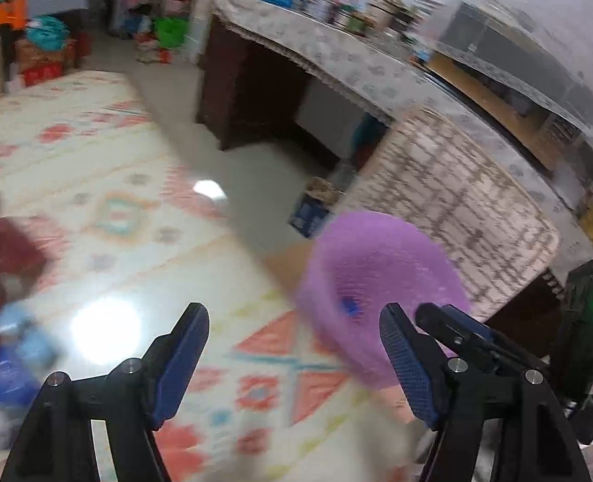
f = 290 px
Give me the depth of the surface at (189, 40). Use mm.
Somewhere near 2213 millimeters.
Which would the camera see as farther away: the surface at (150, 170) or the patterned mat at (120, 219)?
The surface at (150, 170) is farther.
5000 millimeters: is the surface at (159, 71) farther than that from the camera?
nope
